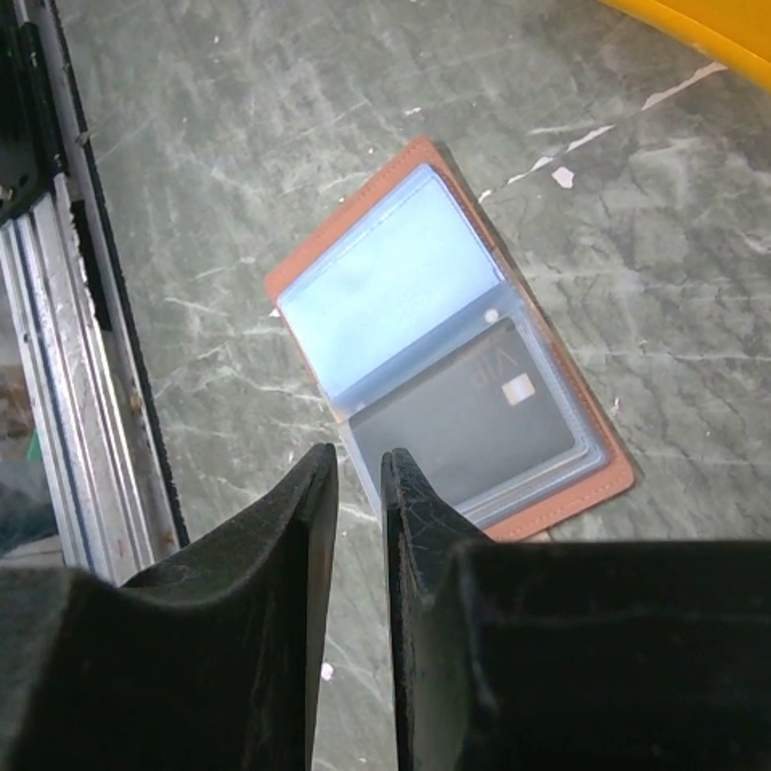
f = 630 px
Does the hand show up to the left of the card holder at (432, 357) in the frame? Yes or no? yes
is the gripper right of the dark grey credit card? Yes or no? no
With a forward move of 5 centimetres, do the fingertips end up beyond where they'd be level with the card holder at (432, 357)? Yes or no? no
